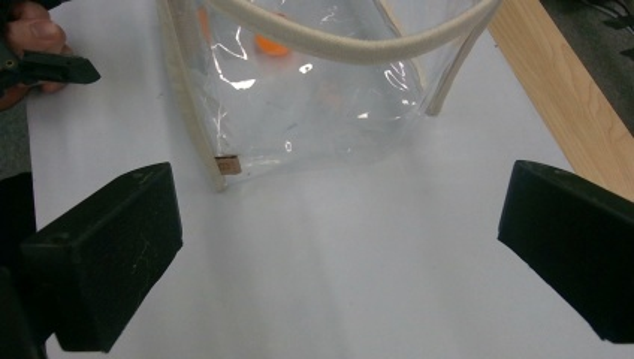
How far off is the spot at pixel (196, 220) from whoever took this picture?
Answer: roughly 29.6 cm
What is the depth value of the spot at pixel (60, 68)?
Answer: roughly 23.0 cm
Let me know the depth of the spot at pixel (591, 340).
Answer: roughly 26.8 cm
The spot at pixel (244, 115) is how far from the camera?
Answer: roughly 33.2 cm
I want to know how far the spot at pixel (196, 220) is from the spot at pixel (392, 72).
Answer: roughly 24.7 cm
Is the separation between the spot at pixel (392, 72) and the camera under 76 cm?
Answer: yes
